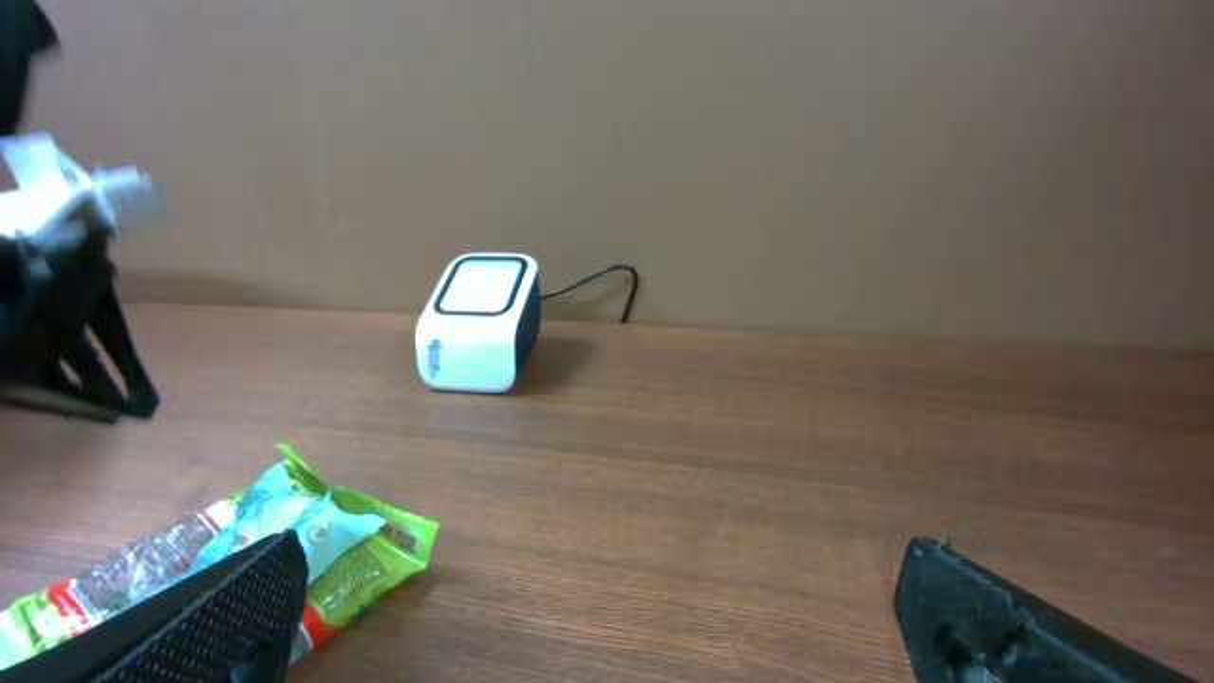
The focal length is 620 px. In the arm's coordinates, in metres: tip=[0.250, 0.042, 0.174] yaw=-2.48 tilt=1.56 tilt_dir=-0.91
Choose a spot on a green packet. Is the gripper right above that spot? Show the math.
Green packet: pixel (57, 613)
Spot straight below the gripper: below the image
Gap right in the image ≈ -0.255 m
Gap up in the image ≈ 0.127 m
Image right, in the arm's axes = (cos(yaw), sin(yaw)) = (cos(-2.48), sin(-2.48)) = (-0.789, -0.614)
Image up, in the arm's axes = (-sin(yaw), cos(yaw)) = (0.614, -0.789)
Move = gap right × image right + gap up × image up = -0.255 × (-0.789, -0.614) + 0.127 × (0.614, -0.789) = (0.279, 0.056) m
Target = tip + move = (0.250, 0.042) + (0.279, 0.056) = (0.529, 0.098) m
Length of the move = √(0.279² + 0.056²) = 0.285 m
Lined up (within 0.02 m)? 0.285 ≥ 0.02, so no
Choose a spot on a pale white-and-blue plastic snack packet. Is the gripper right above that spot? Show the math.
Pale white-and-blue plastic snack packet: pixel (279, 509)
Spot straight below the gripper: below the image
Gap right in the image ≈ -0.165 m
Gap up in the image ≈ 0.168 m
Image right, in the arm's axes = (cos(yaw), sin(yaw)) = (cos(-2.48), sin(-2.48)) = (-0.789, -0.614)
Image up, in the arm's axes = (-sin(yaw), cos(yaw)) = (0.614, -0.789)
Move = gap right × image right + gap up × image up = -0.165 × (-0.789, -0.614) + 0.168 × (0.614, -0.789) = (0.233, -0.031) m
Target = tip + move = (0.250, 0.042) + (0.233, -0.031) = (0.483, 0.011) m
Length of the move = √(0.233² + (-0.031)²) = 0.235 m
Lined up (within 0.02 m)? 0.235 ≥ 0.02, so no
